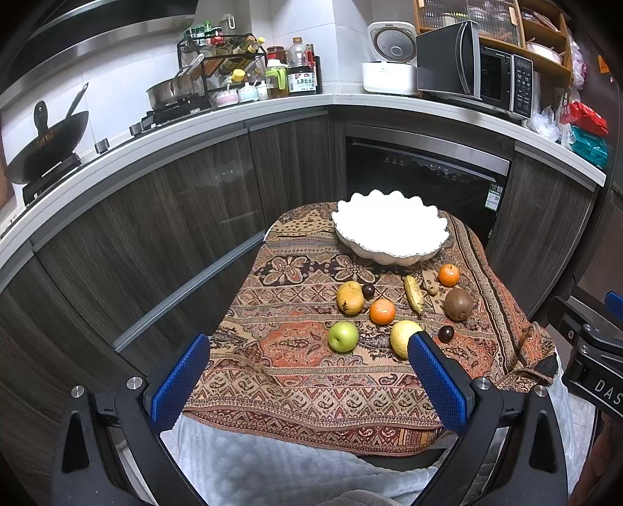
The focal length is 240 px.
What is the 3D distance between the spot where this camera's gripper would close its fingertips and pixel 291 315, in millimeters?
309

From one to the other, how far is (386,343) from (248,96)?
937 mm

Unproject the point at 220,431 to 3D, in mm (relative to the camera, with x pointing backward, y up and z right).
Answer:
(-206, -187, -97)

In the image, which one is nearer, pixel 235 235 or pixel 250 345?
pixel 250 345

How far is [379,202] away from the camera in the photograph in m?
0.64

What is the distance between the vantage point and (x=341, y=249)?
565 millimetres

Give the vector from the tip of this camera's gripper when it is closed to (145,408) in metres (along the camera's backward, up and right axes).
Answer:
(0.075, -0.014, -0.054)

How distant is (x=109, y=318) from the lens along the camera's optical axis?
42.3 cm

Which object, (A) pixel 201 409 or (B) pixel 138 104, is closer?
(A) pixel 201 409

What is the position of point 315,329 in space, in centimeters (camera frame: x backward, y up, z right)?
(-40.5, -11.2, 1.3)

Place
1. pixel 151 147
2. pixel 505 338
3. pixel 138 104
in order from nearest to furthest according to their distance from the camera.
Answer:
1. pixel 505 338
2. pixel 151 147
3. pixel 138 104

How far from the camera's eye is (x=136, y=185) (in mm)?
384

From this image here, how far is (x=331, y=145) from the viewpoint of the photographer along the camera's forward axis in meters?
0.83

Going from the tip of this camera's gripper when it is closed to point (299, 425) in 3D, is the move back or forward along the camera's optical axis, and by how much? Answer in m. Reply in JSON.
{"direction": "forward", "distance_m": 0.124}

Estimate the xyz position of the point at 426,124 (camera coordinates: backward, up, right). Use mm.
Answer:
(-581, 432, 367)

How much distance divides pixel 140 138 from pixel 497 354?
0.79 m

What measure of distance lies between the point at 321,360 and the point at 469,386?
0.32m

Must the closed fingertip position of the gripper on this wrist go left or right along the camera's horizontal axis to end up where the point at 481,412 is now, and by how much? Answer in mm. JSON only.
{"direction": "right", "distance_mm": 55}

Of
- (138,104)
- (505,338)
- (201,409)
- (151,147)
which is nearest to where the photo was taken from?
(201,409)

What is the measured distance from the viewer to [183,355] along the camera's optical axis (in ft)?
0.28

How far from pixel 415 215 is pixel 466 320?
325 mm

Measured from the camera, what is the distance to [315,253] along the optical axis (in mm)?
561

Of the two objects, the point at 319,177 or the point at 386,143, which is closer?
the point at 386,143

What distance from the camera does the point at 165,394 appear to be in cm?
6.4

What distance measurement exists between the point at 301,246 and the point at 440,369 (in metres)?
0.52

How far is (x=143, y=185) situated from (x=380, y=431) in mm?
622

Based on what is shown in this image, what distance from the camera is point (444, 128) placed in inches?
21.72
